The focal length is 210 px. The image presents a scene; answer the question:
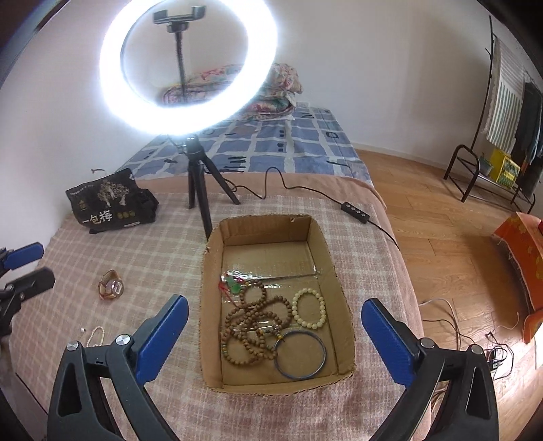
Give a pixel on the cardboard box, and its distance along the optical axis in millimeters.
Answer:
[213,305], 270 millimeters

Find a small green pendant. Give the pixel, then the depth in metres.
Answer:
[234,285], 0.314 metres

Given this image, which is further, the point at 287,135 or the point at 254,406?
the point at 287,135

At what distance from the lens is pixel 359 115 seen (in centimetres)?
130.2

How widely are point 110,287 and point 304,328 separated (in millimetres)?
366

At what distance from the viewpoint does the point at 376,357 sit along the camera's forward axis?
0.775 ft

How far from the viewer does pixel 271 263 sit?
0.35m

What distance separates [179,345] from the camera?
0.826 ft

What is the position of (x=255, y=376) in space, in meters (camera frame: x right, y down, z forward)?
(-0.022, 0.181, 0.223)

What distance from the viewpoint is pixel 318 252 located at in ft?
1.07

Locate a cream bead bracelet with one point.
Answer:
(308, 307)

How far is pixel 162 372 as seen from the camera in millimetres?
219

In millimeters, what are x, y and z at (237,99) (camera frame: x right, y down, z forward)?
(-49, -190, 244)

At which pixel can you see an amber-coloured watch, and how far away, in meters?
(110, 285), 0.311 meters

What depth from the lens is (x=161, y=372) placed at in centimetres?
22.0

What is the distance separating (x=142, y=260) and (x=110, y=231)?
175 millimetres

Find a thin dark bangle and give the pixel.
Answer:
[299, 354]

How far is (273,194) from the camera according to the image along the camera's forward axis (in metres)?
0.49

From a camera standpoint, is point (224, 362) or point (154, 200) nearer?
point (224, 362)

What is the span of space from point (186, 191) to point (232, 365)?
0.43m

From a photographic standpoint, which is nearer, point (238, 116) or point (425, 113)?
point (238, 116)

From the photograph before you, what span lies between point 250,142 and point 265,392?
2.654 ft
